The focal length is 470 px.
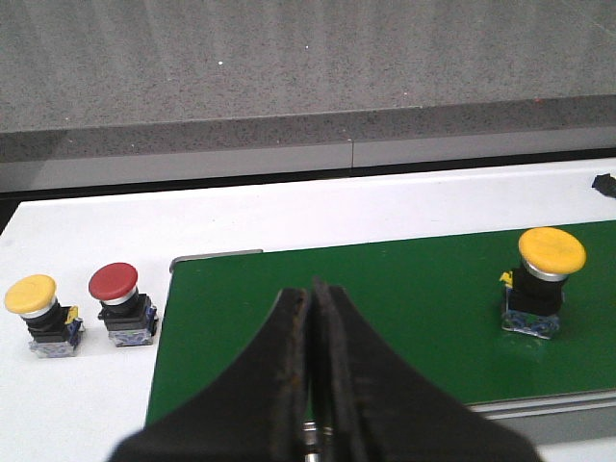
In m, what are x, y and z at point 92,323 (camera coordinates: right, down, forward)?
(-0.203, 0.107, 0.447)

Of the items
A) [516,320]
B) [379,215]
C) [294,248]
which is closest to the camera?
[516,320]

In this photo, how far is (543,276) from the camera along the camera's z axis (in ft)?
1.013

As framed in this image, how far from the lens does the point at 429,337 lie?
33.6 centimetres

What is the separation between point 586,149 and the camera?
601 mm

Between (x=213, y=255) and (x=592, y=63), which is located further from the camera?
(x=592, y=63)

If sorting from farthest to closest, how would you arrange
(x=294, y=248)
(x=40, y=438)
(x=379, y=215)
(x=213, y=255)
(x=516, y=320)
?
(x=379, y=215) > (x=294, y=248) > (x=213, y=255) > (x=40, y=438) > (x=516, y=320)

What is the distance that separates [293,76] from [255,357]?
55.7 centimetres

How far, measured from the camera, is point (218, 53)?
0.670m

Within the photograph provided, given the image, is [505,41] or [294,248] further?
[505,41]

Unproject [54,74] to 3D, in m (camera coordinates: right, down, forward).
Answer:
(-0.340, -0.181, 0.637)

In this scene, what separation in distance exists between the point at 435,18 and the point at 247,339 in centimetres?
60.0

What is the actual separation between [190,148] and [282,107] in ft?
0.395

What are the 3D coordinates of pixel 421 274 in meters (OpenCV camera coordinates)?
(0.090, 0.052, 0.381)

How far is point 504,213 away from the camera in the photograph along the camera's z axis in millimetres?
531

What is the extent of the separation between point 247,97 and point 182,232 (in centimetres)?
17.8

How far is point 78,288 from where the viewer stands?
48.0cm

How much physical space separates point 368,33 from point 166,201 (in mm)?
383

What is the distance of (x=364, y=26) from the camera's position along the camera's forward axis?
0.722 m

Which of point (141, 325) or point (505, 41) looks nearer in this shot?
point (141, 325)

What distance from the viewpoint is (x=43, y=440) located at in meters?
0.363

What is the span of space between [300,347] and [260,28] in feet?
2.364

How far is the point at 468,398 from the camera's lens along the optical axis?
0.302 m
